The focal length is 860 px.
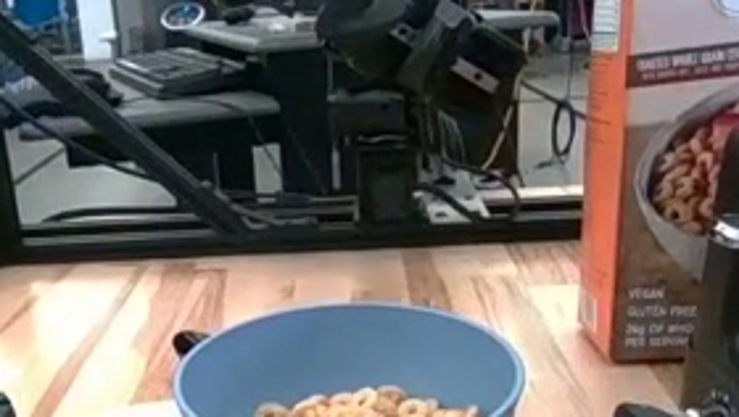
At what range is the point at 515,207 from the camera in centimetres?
83.7

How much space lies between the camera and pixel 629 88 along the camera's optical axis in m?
0.499

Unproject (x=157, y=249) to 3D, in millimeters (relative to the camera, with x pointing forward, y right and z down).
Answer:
(773, -198, 38)

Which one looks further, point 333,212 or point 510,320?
point 333,212

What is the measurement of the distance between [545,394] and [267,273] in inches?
11.53

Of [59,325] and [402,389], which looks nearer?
[402,389]

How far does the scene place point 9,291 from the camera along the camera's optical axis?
692mm

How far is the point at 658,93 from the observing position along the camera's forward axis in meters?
0.499

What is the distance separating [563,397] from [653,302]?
8.0 centimetres

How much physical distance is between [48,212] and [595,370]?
56.0 centimetres

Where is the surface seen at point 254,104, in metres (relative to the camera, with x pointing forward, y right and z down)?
(1.277, -0.174, -0.153)

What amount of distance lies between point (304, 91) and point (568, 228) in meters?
0.552

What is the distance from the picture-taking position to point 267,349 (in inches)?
16.59

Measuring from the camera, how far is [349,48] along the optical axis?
0.579 metres

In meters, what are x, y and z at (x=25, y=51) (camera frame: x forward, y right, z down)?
(0.718, -0.298, -0.137)

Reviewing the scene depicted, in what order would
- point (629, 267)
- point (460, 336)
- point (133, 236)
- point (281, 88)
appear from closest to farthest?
point (460, 336), point (629, 267), point (133, 236), point (281, 88)

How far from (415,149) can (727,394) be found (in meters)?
0.414

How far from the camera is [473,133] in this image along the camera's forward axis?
609 millimetres

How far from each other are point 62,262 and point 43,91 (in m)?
0.168

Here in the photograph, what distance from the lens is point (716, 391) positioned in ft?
1.261

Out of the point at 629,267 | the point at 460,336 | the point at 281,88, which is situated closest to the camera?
the point at 460,336

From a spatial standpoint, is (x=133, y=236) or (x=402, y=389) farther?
(x=133, y=236)

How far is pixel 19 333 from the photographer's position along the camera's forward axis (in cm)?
59.9
